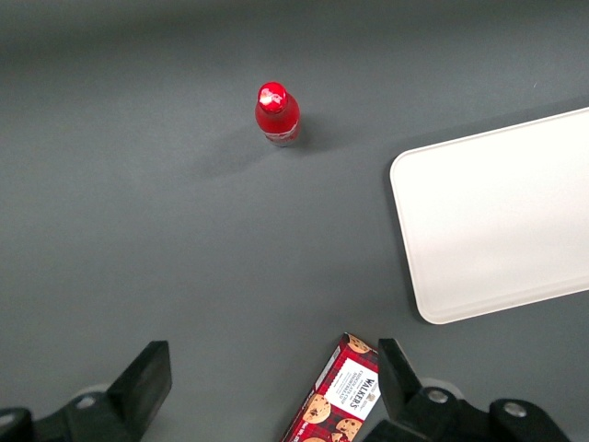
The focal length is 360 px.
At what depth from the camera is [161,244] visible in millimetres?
467

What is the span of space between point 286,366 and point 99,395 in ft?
1.360

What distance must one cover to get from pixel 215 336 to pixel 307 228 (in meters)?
0.193

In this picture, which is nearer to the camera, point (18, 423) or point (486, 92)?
point (18, 423)

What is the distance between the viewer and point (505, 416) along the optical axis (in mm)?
92

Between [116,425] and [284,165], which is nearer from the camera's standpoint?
[116,425]

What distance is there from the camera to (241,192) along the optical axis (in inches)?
18.30

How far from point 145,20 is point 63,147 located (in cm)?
19.3

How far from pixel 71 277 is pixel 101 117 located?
21.4cm

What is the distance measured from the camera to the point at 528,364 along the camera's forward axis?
49.6cm

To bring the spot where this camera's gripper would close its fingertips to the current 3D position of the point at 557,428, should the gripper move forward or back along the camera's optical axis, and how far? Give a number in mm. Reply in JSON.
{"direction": "back", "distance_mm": 74}

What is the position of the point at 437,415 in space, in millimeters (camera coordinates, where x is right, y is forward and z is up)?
(37, 95, -51)

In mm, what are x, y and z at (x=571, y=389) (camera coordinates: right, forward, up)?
(384, 499, -229)

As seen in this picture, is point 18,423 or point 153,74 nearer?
point 18,423

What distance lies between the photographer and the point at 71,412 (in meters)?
0.100

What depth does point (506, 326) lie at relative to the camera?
0.493m

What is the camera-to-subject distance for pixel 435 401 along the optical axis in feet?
0.327

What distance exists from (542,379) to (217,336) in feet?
1.500

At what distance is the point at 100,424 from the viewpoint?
0.089 metres

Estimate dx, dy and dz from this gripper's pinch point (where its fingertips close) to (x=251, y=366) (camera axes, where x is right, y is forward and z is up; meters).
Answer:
(-0.051, 0.329, -0.143)

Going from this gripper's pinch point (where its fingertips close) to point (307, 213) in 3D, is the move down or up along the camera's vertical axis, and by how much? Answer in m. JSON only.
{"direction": "up", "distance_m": 0.069}

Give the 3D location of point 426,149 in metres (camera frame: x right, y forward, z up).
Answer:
(0.168, 0.462, 0.099)

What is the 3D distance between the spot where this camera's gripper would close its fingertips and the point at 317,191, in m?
0.323

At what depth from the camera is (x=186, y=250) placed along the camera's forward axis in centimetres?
46.9

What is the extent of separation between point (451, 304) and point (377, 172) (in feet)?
0.675
